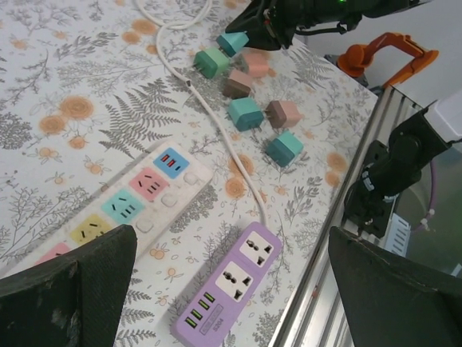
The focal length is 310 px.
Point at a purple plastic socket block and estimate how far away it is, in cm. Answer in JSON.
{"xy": [202, 328], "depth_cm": 31.0}
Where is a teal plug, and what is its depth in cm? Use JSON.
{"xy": [285, 147], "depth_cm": 47.1}
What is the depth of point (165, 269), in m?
0.356
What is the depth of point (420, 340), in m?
0.075
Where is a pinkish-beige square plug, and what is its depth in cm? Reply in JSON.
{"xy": [255, 63], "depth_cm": 54.1}
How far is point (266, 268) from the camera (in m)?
0.364
